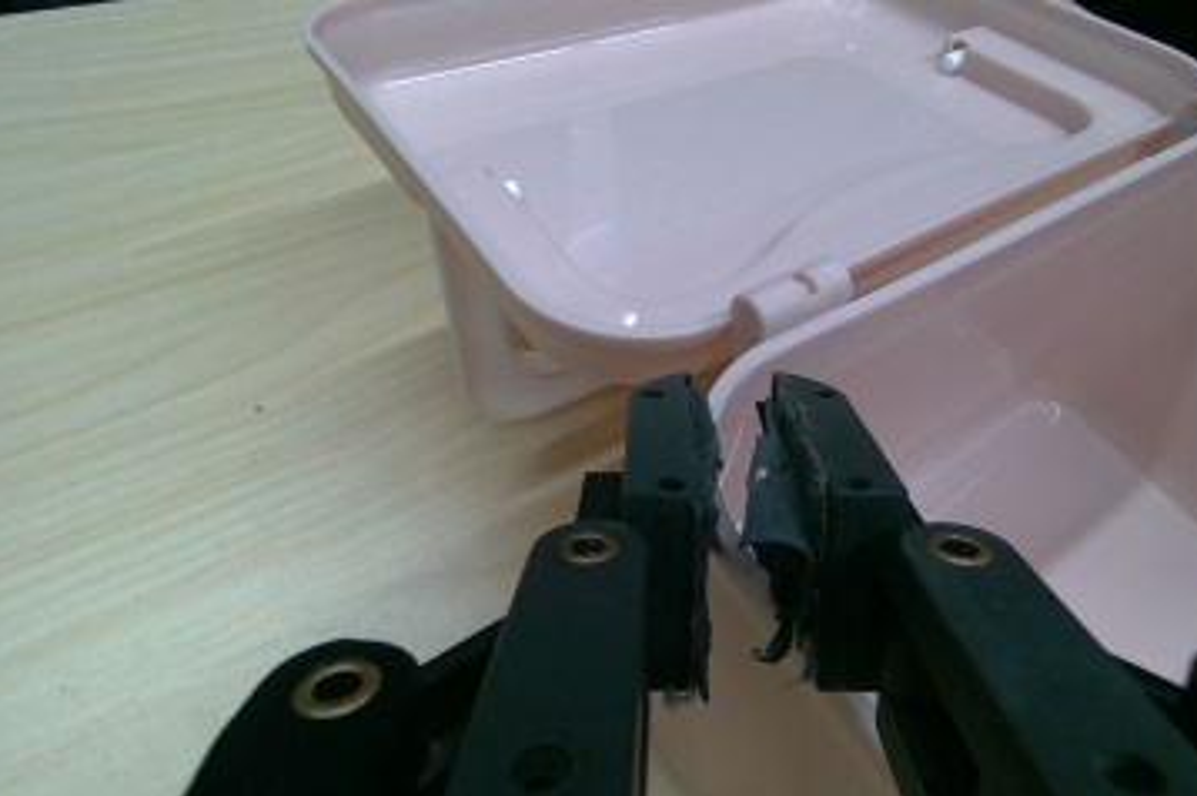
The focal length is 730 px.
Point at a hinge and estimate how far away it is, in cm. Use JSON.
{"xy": [790, 299], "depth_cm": 12.4}
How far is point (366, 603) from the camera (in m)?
0.21
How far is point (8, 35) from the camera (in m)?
0.33
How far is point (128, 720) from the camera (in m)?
0.18
